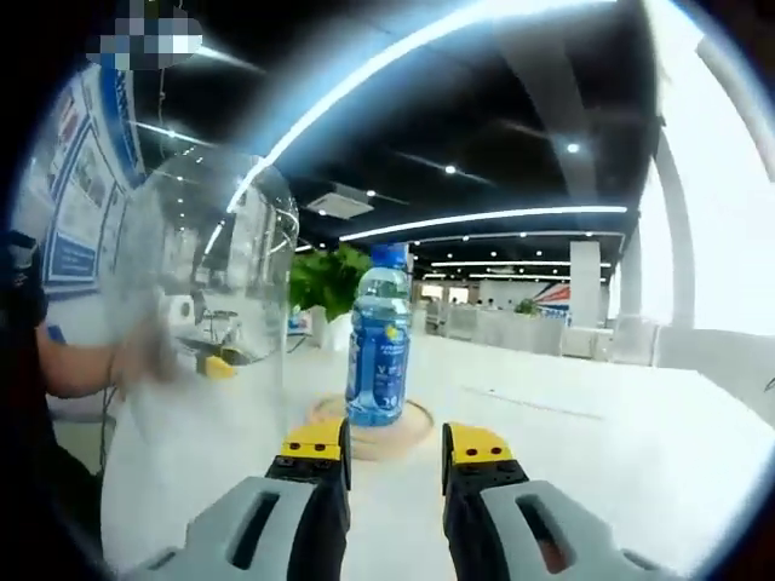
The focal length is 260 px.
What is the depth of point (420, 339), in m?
1.147
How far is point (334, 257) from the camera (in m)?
0.681
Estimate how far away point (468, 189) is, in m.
3.429
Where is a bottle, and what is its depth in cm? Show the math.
Position in the image: (375, 392)
Endpoints: (353, 332), (408, 337)
Apparent span = √((408 − 353)² + (337 − 332)²) = 55 px
Physical span ≈ 6.1 cm
Distance from the camera = focal length × physical span / apparent span = 260 × 6.1 / 55 = 28.8 cm
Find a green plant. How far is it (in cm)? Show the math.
Position in the image: (323, 277)
Endpoints: (314, 305), (339, 246)
Apparent span = √((339 − 314)² + (305 − 246)²) = 64 px
Physical span ≈ 17.8 cm
Distance from the camera = focal length × physical span / apparent span = 260 × 17.8 / 64 = 72.3 cm
